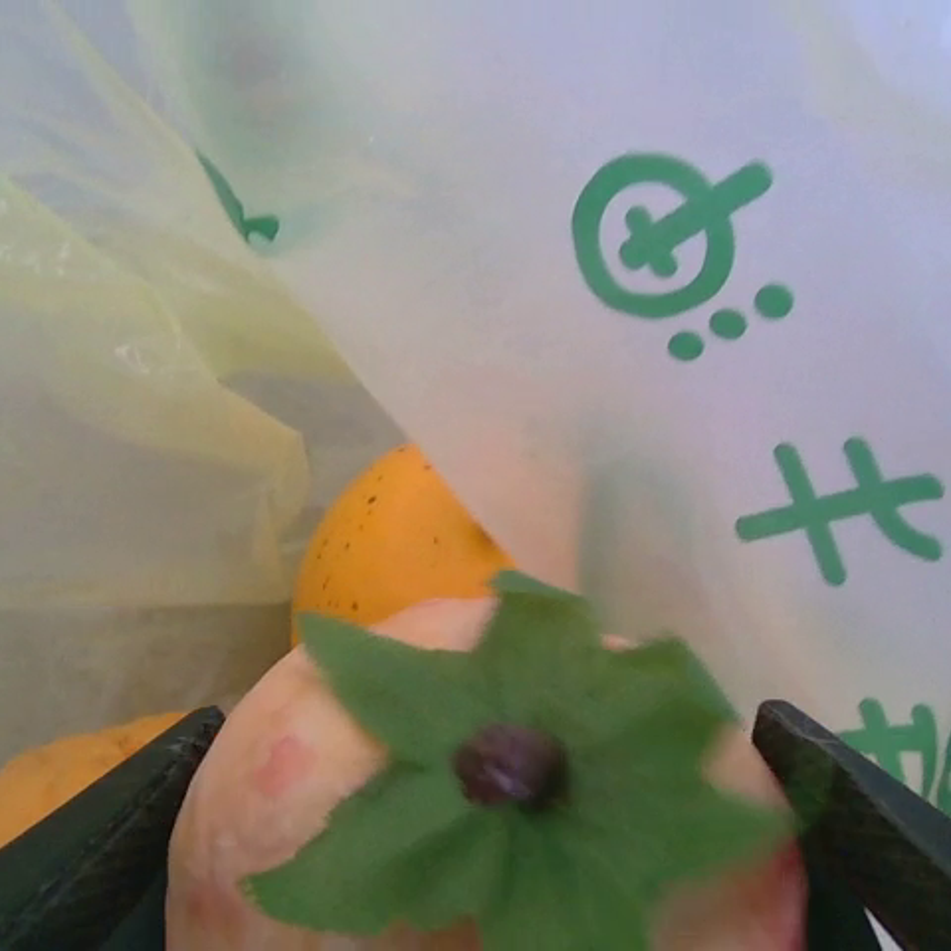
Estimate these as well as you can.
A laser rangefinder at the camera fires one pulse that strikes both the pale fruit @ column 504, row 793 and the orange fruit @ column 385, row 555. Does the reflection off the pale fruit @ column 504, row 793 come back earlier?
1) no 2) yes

2

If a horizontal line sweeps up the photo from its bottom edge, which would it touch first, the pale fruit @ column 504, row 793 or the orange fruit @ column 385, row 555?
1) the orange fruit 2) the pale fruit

2

